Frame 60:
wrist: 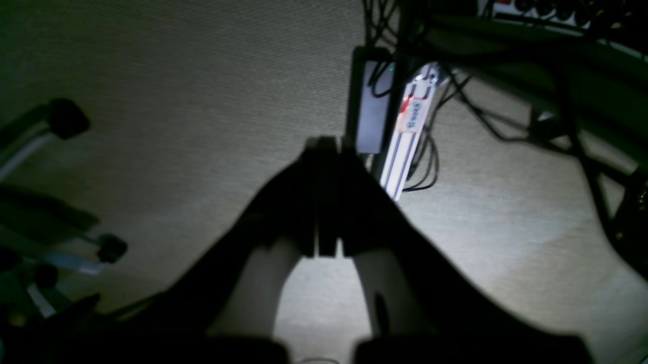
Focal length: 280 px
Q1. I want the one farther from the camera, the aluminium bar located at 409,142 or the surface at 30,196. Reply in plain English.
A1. The surface at 30,196 sits farther back.

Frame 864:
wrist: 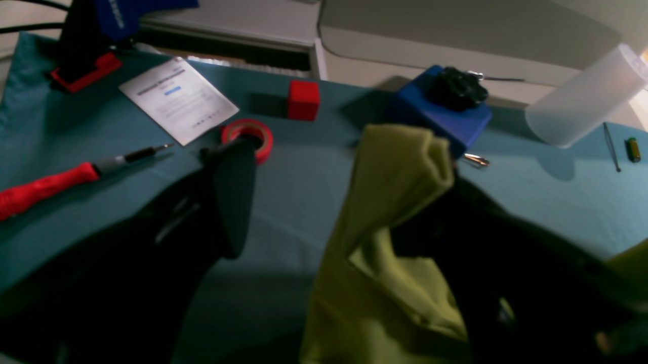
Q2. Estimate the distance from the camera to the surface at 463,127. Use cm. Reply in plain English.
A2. 27.9 centimetres or so.

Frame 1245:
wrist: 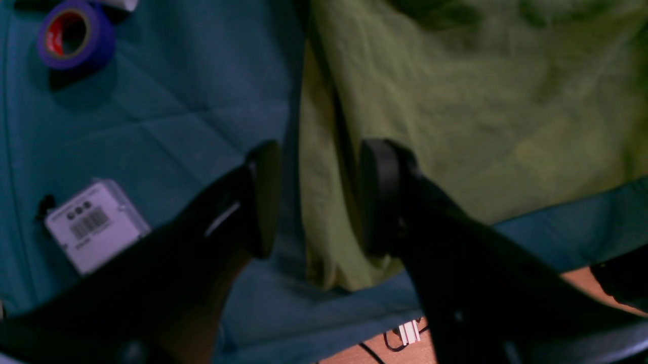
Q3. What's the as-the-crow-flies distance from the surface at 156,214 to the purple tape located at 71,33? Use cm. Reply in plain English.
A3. approx 14.5 centimetres

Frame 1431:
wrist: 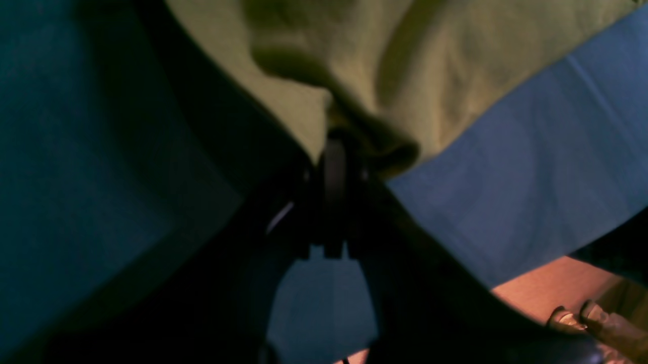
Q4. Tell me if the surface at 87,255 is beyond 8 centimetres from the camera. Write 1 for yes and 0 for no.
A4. 1

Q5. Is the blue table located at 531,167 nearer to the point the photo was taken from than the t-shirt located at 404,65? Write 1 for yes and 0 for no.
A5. 0

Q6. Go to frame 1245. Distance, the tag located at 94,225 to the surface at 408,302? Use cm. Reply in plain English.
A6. Approximately 22.7 centimetres.

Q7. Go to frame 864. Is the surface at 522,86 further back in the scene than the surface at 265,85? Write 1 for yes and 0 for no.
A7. 1

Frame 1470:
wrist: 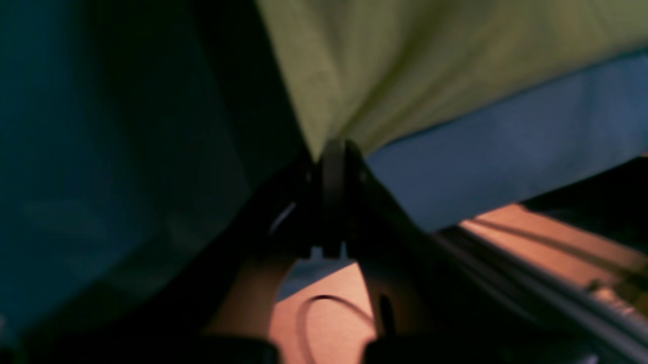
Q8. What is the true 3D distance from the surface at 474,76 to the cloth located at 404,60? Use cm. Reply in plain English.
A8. That's roughly 3.6 centimetres.

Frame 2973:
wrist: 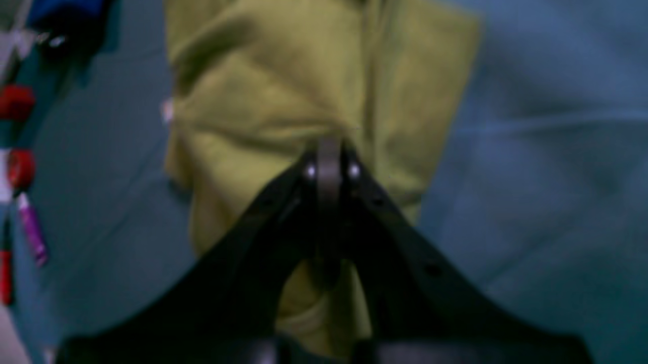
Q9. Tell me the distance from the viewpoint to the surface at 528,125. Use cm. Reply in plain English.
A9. It's about 15.3 centimetres away.

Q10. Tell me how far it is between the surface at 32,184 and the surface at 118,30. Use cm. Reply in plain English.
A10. Roughly 22.2 centimetres.

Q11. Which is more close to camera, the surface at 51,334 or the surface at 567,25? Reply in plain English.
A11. Closer: the surface at 567,25

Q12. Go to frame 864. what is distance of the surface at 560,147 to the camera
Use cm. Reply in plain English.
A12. The depth is 37.2 centimetres.

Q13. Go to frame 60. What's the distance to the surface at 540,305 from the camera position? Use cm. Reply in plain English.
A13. It's about 98.9 centimetres away.

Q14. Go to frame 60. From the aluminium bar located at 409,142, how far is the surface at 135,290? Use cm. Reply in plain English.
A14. ~107.0 centimetres

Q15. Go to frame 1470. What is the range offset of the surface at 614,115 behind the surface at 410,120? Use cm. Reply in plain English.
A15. I'd say 3.2 centimetres.

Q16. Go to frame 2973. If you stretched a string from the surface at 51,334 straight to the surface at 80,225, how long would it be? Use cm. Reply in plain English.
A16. Roughly 14.5 centimetres in a straight line.

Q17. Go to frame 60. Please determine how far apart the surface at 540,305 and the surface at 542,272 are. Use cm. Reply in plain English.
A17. Roughly 19.1 centimetres in a straight line.

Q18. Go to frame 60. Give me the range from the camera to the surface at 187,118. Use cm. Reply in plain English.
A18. Its depth is about 63.2 centimetres.

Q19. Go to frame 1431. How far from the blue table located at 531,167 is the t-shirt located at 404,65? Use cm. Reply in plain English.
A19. Best guess: 9.1 centimetres.

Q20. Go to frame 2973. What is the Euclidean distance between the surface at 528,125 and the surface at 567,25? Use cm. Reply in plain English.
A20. Somewhere around 5.7 centimetres.

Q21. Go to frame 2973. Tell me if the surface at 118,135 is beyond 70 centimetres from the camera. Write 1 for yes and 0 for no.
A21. 0

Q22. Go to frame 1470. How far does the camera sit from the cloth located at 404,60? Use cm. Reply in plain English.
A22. 11.9 centimetres, roughly.

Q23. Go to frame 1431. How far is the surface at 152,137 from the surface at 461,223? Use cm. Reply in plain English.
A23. My estimate is 14.4 centimetres.

